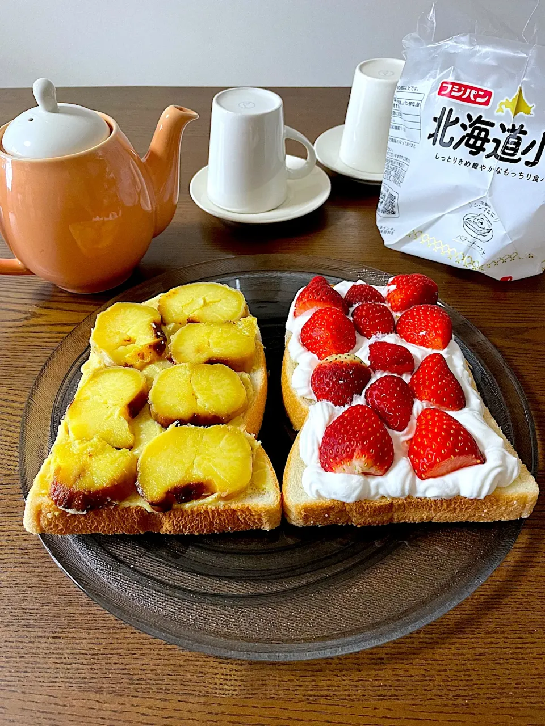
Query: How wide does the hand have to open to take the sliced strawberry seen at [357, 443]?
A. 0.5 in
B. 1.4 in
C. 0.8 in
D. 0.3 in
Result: B.
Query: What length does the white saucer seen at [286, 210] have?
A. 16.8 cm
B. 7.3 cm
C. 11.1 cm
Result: C.
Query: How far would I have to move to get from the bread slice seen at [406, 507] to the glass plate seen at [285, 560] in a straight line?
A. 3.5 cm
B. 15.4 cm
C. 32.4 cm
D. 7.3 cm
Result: D.
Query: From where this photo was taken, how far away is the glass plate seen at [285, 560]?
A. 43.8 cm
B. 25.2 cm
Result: A.
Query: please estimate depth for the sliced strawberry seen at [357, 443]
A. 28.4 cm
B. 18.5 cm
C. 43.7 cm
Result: C.
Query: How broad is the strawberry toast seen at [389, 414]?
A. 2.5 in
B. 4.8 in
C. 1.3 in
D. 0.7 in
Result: B.
